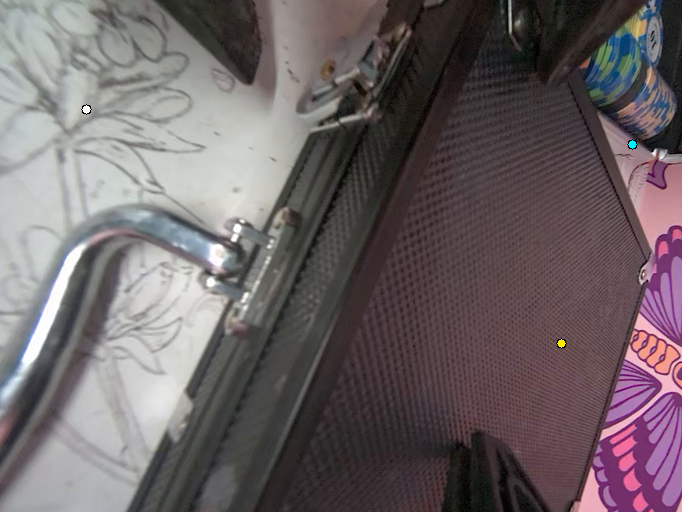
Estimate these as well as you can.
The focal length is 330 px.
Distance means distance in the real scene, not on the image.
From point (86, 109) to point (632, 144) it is 30 cm.
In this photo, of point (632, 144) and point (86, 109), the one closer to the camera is point (86, 109).
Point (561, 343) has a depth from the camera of 13 cm.
